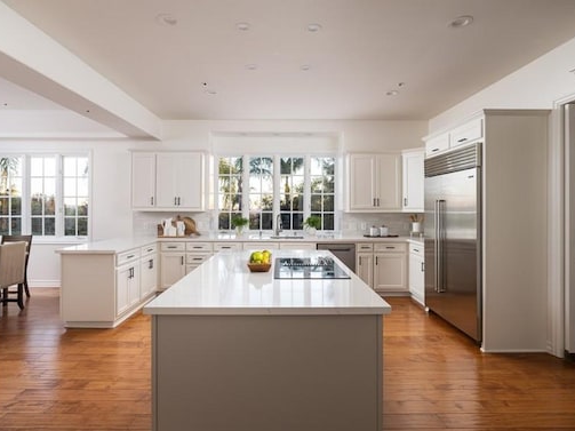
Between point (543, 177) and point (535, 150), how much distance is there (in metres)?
0.27

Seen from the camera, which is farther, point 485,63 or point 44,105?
point 44,105

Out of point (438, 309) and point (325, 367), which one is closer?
point (325, 367)

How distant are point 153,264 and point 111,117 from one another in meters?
2.14

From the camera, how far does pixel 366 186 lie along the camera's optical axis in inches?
237

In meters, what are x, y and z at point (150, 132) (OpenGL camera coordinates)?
(-2.03, 1.24, -5.56)

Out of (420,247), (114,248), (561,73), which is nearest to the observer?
(561,73)

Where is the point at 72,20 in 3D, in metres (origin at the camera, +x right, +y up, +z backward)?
(-1.60, 1.46, -2.76)

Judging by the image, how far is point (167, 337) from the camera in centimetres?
182

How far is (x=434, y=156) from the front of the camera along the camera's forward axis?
178 inches

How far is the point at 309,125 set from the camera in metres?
6.17

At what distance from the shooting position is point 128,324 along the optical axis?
172 inches

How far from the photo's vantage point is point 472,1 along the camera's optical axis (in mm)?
2573

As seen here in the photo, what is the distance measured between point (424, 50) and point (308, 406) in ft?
10.0

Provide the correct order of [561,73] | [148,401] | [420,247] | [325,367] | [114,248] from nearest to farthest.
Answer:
1. [325,367]
2. [148,401]
3. [561,73]
4. [114,248]
5. [420,247]

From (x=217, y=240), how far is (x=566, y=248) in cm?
415

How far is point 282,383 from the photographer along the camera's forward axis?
6.09ft

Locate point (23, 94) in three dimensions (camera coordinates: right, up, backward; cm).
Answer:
(-353, 162, -497)

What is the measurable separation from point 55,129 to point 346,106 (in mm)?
4686

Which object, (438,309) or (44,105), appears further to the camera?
(44,105)

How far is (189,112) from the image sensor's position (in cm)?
563

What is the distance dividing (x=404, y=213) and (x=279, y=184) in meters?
2.12

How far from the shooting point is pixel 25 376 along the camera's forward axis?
2.99 m
